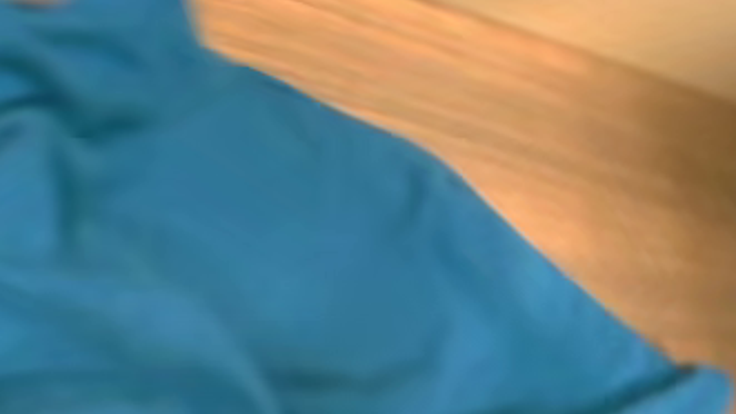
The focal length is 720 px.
- depth reading for pixel x=641, y=38: 632 millimetres.
- pixel x=690, y=63 ↔ pixel x=219, y=94 distance: 484 millimetres.
- pixel x=10, y=192 depth from viewpoint: 300 millimetres.
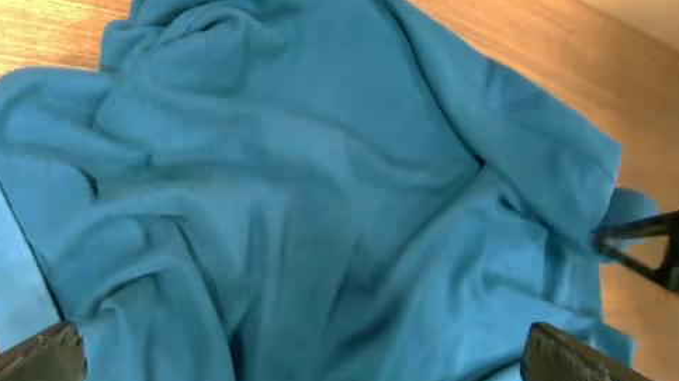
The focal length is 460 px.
- depth reading for pixel x=606, y=338: 534 millimetres.
- pixel x=605, y=16 ↔ pixel x=450, y=23 distance: 300 millimetres.
- pixel x=149, y=89 depth from viewpoint: 266 millimetres.
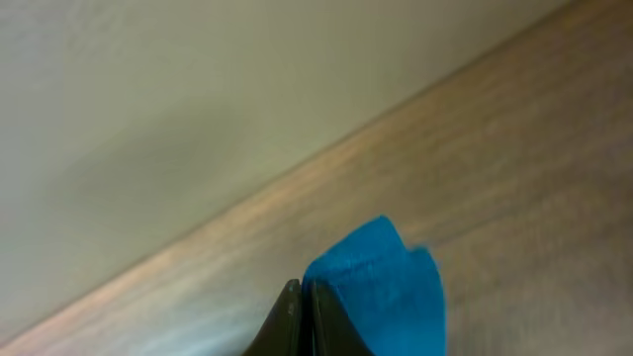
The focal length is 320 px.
- depth reading for pixel x=550, y=264: 227 millimetres.
- pixel x=324, y=175 ↔ pixel x=22, y=246 distance: 248 millimetres.
- pixel x=243, y=155 depth from viewpoint: 267 millimetres.
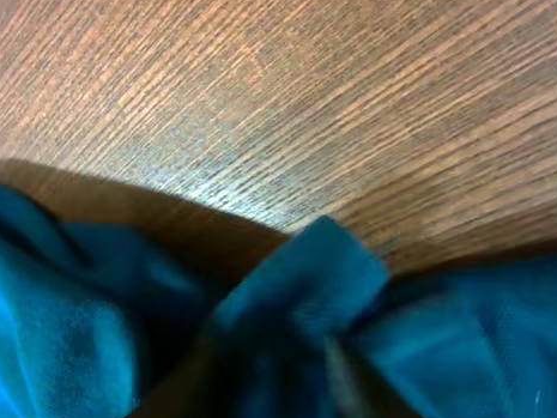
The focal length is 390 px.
- depth reading for pixel x=234, y=206: 132 millimetres.
- pixel x=234, y=206 ↔ pixel x=76, y=89 distance: 79 millimetres.
- pixel x=472, y=55 depth from viewpoint: 93 millimetres.
